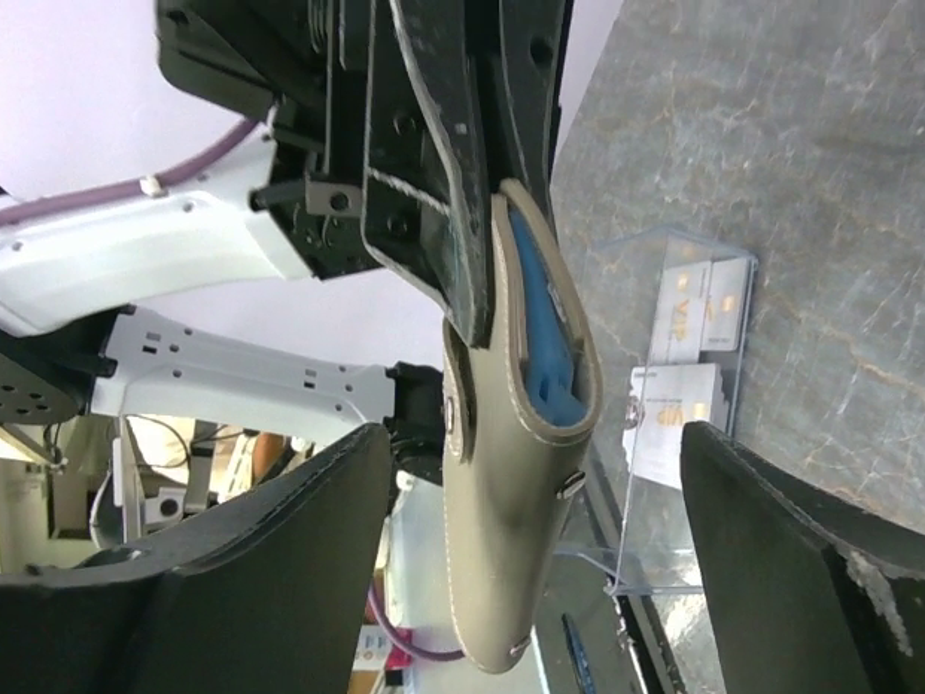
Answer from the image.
Input: Estimate the straight-line distance from the gripper tips to the white credit card located at column 730, row 271.
A: 26.1 cm
B: 13.4 cm
C: 3.5 cm
D: 6.9 cm
Output: A
